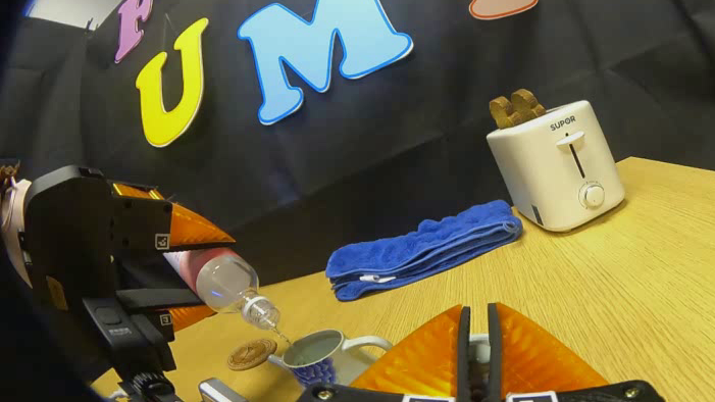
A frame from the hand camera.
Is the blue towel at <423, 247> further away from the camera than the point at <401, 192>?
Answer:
no
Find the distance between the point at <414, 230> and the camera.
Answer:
Estimated at 66.1 cm.
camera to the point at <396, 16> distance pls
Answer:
57.8 cm.
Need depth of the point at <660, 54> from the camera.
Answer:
The point at <660, 54> sits about 34.7 cm away.
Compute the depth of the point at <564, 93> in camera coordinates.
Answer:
It's about 51.6 cm away.
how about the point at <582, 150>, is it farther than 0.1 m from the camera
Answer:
yes
